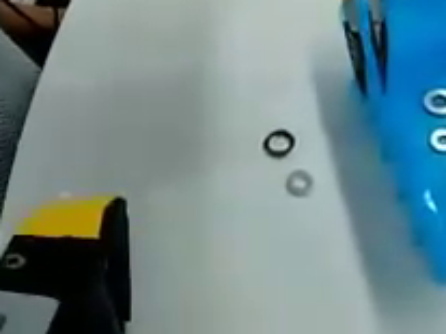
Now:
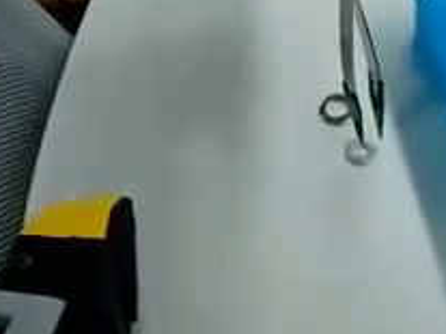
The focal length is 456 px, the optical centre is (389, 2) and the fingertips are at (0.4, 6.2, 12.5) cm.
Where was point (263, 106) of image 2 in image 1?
[215, 138]
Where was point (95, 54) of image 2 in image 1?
[63, 82]
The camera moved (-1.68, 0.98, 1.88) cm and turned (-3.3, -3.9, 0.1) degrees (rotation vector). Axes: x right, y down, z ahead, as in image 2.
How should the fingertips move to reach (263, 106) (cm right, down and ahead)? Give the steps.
In image 1: (215, 138)
Lens distortion: too large to triangulate
Depth: about 23.7 cm
Right of the camera: about -6.9 cm
Down from the camera: about 5.7 cm
Offset = (right, down, depth) - fingertips = (-6.9, 5.7, 23.7) - (0.4, 6.2, 12.5) = (-7.3, -0.5, 11.2) cm
Between the fingers? no
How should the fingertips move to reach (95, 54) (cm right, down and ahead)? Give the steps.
In image 1: (63, 82)
Lens distortion: too large to triangulate
Depth: about 26.5 cm
Right of the camera: about -20.2 cm
Down from the camera: about 3.6 cm
Offset = (right, down, depth) - fingertips = (-20.2, 3.6, 26.5) - (0.4, 6.2, 12.5) = (-20.6, -2.6, 14.0) cm
Between the fingers? no
